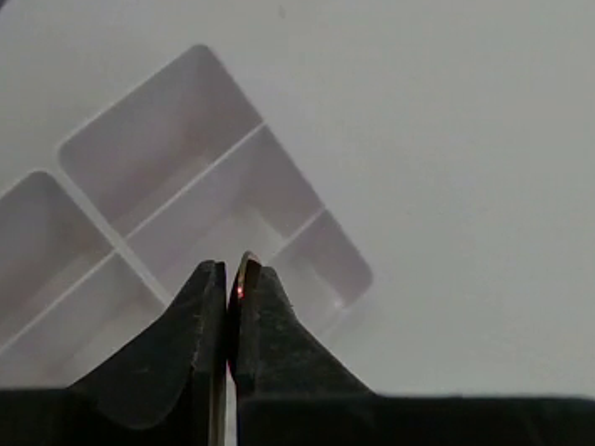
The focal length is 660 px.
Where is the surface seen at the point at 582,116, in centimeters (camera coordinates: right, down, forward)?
(20.9, -7.8, 48.8)

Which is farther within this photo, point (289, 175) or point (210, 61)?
point (289, 175)

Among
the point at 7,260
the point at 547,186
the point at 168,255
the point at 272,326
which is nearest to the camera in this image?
the point at 272,326

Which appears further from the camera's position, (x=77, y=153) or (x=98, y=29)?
(x=98, y=29)

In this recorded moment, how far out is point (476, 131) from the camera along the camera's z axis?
0.47m

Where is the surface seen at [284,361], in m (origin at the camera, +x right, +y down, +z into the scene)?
(-0.002, 0.019, 0.091)

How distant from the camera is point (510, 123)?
0.48m

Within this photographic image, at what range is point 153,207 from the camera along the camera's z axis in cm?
42.0

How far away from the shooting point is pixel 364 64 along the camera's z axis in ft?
1.57

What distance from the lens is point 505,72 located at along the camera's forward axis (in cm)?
49.1

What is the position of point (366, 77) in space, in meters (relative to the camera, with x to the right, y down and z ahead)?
(0.049, -0.105, 0.475)

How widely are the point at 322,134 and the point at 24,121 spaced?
0.665 ft

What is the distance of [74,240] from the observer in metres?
0.36

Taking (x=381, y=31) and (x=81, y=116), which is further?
(x=381, y=31)

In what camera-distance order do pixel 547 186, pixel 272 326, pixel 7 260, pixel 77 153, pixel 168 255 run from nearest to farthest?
pixel 272 326 → pixel 77 153 → pixel 7 260 → pixel 168 255 → pixel 547 186

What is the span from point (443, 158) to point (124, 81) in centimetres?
22.9

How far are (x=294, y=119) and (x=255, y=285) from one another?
0.34 metres

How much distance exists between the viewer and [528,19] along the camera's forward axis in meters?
0.51

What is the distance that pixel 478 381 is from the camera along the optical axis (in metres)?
0.42

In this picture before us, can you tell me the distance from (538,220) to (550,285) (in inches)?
1.80

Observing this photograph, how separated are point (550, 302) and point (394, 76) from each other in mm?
190

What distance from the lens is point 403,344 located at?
420mm

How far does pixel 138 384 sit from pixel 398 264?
36.4cm
